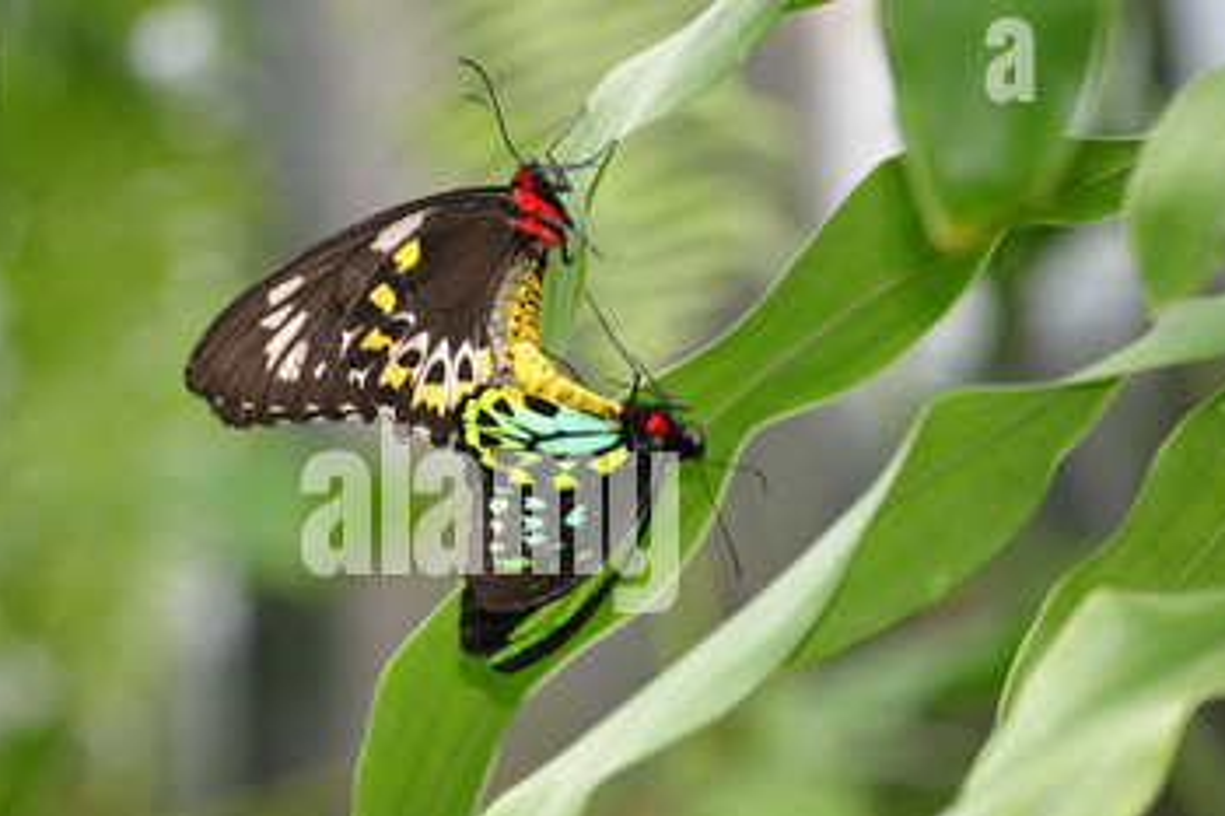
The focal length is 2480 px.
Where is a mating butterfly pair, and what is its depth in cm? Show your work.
Pixel: (446, 379)
Edge pixels: (323, 243), (621, 569)
Size in pixels = √((621 - 323)² + (569 - 243)²) = 442 px
Real size ≈ 10.4 cm
Depth = focal length × real size / size in pixels = 2480 × 10.4 / 442 = 58.4 cm
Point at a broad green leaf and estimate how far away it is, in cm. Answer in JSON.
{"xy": [729, 400], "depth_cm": 60.4}
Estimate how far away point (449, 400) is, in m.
0.582
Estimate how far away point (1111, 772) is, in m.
0.460
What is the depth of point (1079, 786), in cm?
46.3
